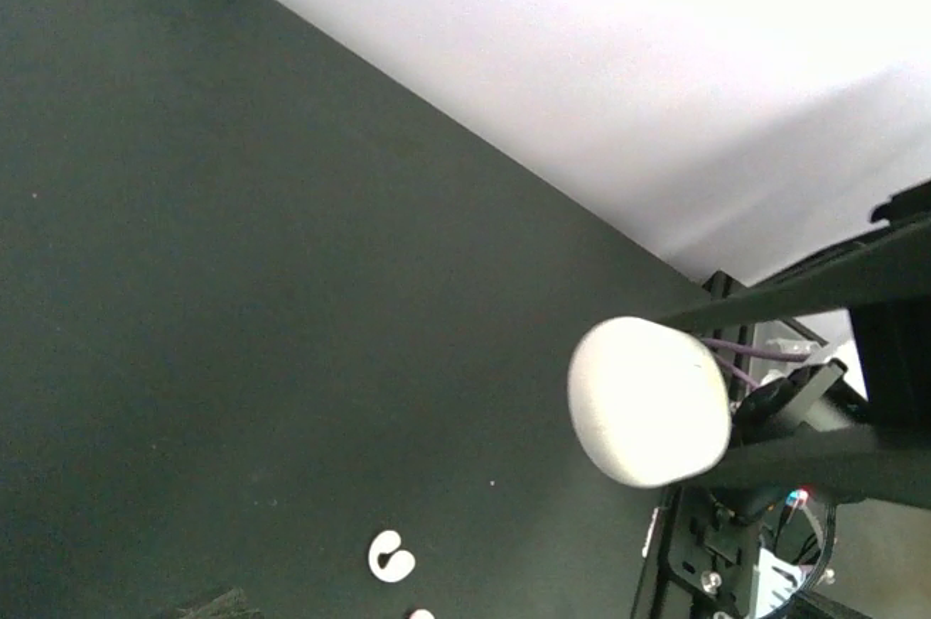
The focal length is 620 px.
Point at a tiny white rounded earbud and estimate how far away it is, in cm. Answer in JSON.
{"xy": [393, 572], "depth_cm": 35.2}
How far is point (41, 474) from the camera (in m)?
0.309
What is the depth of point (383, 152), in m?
0.615
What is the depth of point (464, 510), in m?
0.398
